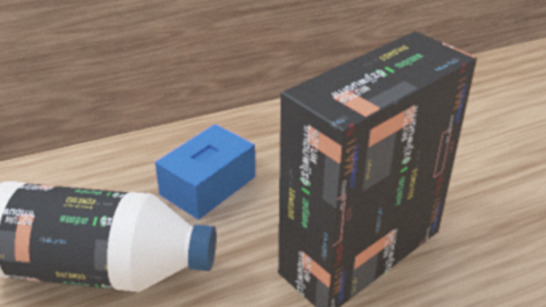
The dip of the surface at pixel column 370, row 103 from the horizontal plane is 1 degree.
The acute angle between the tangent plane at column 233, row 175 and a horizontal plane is 90 degrees.
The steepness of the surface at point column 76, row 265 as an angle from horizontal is 78 degrees.
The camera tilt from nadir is 52 degrees.
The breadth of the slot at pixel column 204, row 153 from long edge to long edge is 1.2cm.
